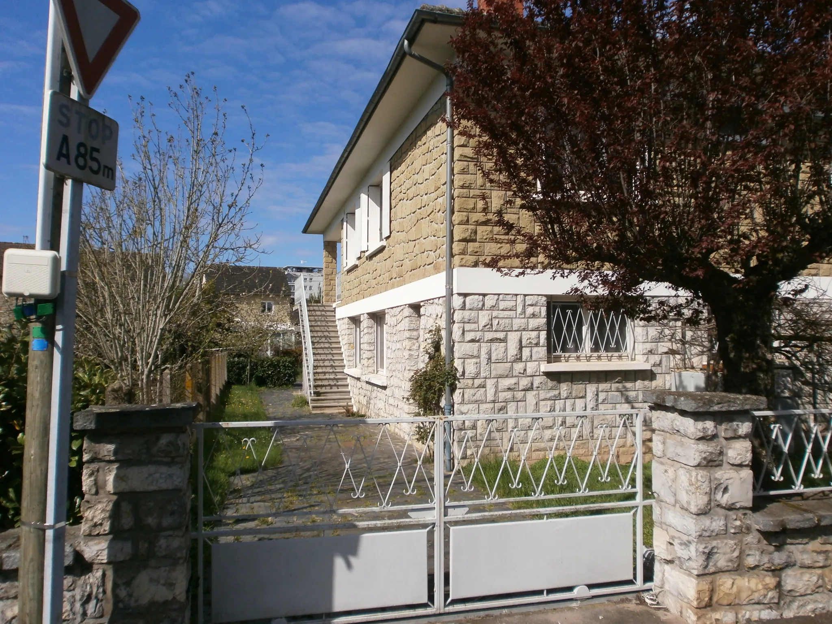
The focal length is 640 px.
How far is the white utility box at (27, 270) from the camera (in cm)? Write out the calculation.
Opposite edges: (2, 273), (59, 273)
Actual span ~ 23.2 cm
Span in pixels = 59 - 2 = 57 px
Depth = focal length * actual span / span in pixels = 640 * 23.2 / 57 = 260.5 cm
